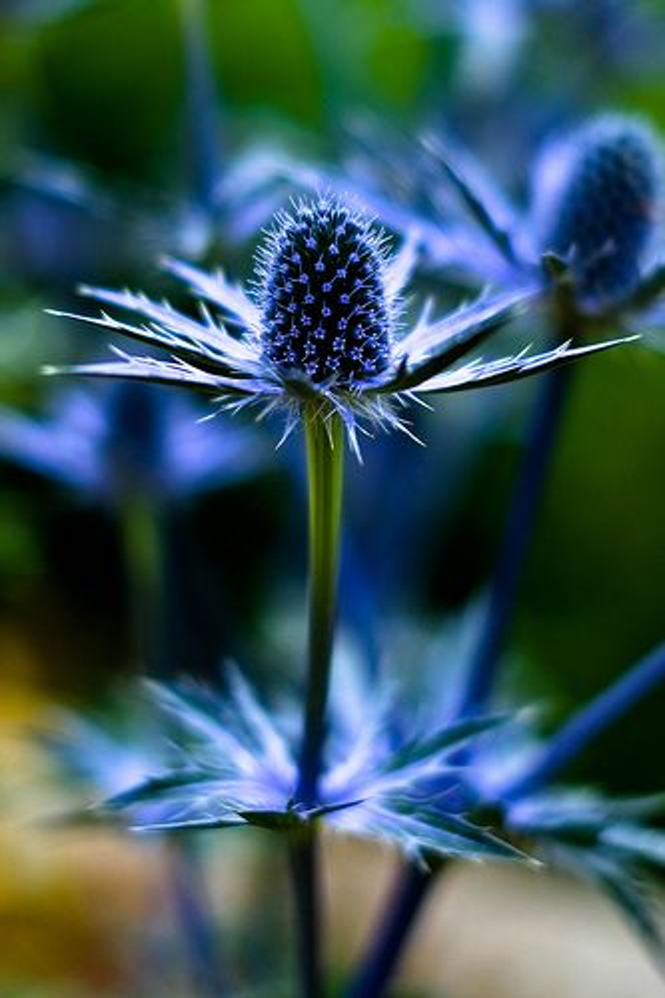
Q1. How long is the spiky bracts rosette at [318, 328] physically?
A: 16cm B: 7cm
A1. B

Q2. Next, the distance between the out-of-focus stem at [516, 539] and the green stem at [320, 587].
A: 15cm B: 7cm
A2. B

